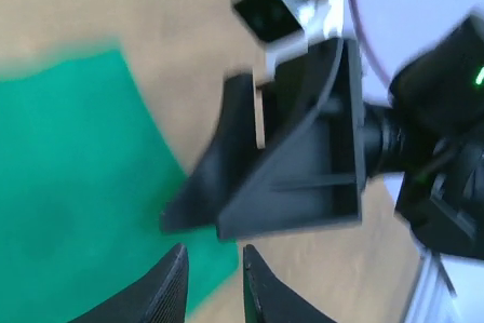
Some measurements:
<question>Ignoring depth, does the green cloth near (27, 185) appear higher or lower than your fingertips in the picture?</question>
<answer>The green cloth near (27, 185) is higher in the picture.</answer>
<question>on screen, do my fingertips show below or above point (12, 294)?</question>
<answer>In the frame, the fingertips are above point (12, 294).</answer>
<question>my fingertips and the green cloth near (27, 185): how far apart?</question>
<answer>Around 16.2 cm, I'd say.</answer>
